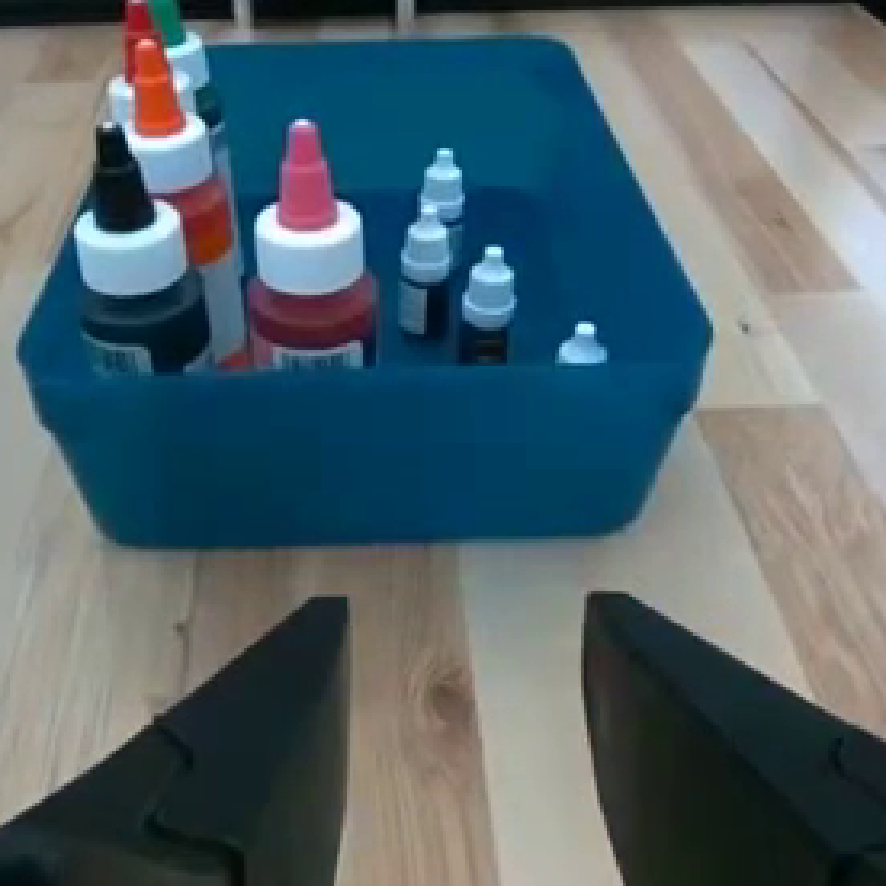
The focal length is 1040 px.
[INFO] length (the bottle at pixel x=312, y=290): 59 mm
